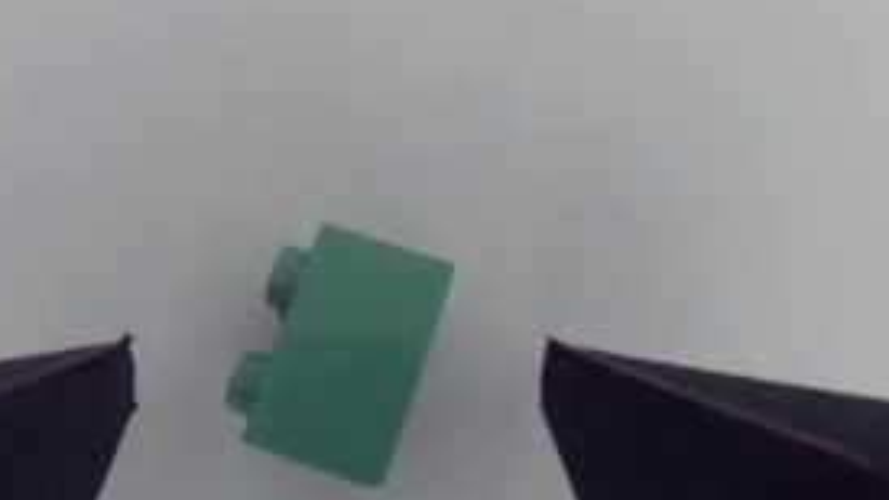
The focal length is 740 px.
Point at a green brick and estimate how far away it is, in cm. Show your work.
Position in the image: (322, 391)
Edges: (298, 458), (374, 241)
Span in the image = √((374 − 298)² + (458 − 241)²) = 230 px
True span ≈ 3.1 cm
Depth = focal length × true span ÷ span in the image = 740 × 3.1 ÷ 230 = 10.0 cm
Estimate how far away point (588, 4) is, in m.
0.15
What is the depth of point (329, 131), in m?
0.14
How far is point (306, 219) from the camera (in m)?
0.13
